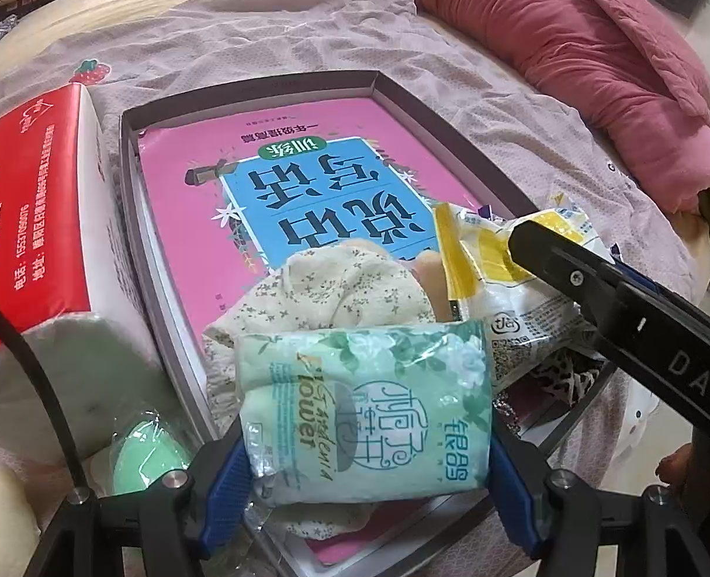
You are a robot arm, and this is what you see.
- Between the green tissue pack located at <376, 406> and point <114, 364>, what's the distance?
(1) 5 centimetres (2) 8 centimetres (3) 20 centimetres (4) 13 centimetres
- 2
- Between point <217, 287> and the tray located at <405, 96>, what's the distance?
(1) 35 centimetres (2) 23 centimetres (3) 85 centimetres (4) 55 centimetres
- 2
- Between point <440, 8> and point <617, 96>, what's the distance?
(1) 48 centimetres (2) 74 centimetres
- 1
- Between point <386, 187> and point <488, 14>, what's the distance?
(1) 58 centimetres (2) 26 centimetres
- 1
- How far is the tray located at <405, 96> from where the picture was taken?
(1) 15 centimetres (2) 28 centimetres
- 2
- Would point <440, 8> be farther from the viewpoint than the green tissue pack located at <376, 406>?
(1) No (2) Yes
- 2
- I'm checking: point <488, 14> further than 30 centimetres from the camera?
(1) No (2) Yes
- 2
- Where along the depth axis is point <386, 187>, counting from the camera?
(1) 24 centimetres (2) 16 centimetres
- 1
